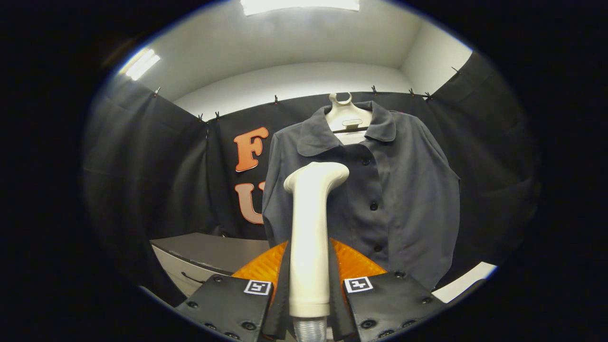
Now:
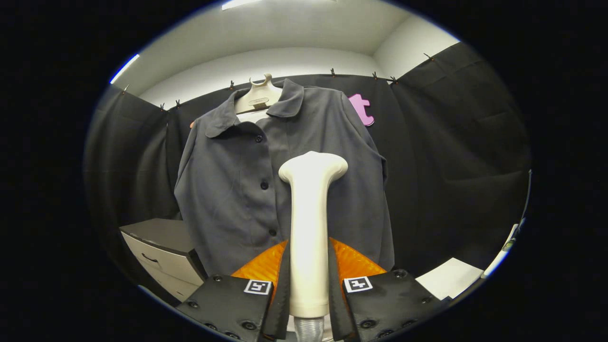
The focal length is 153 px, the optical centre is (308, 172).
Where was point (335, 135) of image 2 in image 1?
[422, 158]
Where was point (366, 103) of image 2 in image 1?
hidden
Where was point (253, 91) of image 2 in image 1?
[338, 110]
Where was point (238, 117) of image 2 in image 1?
[337, 137]
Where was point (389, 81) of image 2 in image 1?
[425, 97]
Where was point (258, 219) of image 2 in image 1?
[366, 239]
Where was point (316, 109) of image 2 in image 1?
[405, 135]
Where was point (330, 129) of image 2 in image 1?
[418, 153]
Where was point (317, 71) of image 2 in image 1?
[358, 88]
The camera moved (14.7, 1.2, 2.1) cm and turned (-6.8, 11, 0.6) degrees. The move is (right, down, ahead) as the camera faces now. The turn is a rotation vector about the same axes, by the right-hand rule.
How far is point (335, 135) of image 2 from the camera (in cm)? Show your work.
Same point in image 1: (422, 158)
Lens distortion: too large to triangulate
Depth by eye ≈ 28.0 cm
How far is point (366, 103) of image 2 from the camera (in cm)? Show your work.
Same point in image 1: hidden, so can't triangulate
Depth by eye ≈ 90.4 cm
